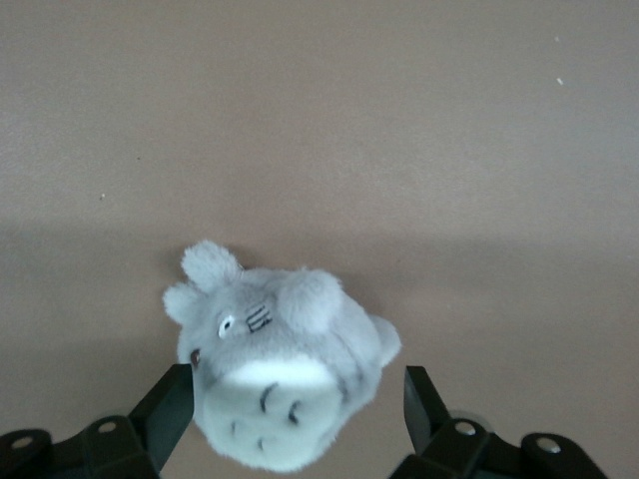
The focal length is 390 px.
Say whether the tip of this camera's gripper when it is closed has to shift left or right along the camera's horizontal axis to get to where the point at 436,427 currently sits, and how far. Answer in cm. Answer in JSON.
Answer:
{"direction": "right", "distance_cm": 4.4}

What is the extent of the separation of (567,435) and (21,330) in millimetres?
323

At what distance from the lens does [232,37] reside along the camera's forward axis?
192 mm

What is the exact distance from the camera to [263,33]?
7.64 inches

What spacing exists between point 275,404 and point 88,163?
0.470ft

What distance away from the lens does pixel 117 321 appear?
192 millimetres

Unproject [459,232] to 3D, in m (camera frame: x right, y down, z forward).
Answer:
(0.079, -0.007, 0.223)

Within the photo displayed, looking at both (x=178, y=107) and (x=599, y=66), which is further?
(x=599, y=66)

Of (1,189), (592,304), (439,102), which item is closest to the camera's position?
(1,189)

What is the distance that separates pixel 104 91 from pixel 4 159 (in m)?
0.055

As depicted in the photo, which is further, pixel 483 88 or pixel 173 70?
pixel 483 88

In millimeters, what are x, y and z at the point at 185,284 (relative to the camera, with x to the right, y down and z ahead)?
(-68, 20, 190)

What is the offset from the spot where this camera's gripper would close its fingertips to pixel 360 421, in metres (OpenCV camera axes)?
(0.032, 0.040, 0.057)

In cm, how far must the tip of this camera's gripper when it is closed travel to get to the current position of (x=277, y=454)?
2.9

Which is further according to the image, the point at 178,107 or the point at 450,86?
the point at 450,86

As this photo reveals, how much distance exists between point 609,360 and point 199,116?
293 millimetres

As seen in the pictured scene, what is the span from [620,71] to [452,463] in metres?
0.261

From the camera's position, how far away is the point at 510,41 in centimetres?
22.0

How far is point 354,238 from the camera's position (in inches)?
8.33

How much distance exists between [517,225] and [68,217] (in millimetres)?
243

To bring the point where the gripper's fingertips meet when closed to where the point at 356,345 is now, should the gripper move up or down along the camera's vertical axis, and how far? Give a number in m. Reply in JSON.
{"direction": "up", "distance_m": 0.024}

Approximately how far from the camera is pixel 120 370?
0.639ft

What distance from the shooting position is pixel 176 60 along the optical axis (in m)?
0.187

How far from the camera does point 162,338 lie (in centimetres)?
19.7

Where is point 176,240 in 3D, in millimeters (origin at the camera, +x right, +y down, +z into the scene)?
(-74, -1, 194)

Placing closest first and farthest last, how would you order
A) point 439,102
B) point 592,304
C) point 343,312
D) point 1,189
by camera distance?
point 343,312 → point 1,189 → point 439,102 → point 592,304

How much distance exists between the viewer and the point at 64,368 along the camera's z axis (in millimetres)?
189
